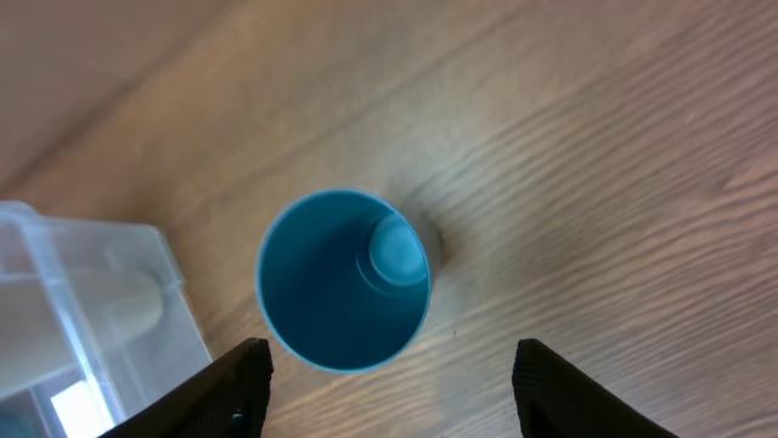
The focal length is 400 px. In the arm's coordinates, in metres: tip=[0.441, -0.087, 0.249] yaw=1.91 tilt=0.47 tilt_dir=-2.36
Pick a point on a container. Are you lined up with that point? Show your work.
Container: at (103, 347)
Spot straight below the gripper: (449, 255)
Error right in the image ≈ -0.239 m
Error up in the image ≈ -0.061 m
Image right, in the arm's axes = (cos(yaw), sin(yaw)) = (cos(1.91), sin(1.91)) = (-0.333, 0.943)
Image up, in the arm's axes = (-sin(yaw), cos(yaw)) = (-0.943, -0.333)
Move = error right × image right + error up × image up = -0.239 × (-0.333, 0.943) + (-0.061) × (-0.943, -0.333) = (0.137, -0.205) m
New position = tip + move = (0.441, -0.087) + (0.137, -0.205) = (0.578, -0.292) m
Length of the move = √(0.137² + (-0.205)²) = 0.247 m
Lined up (within 0.02 m)? 0.247 ≥ 0.02, so no
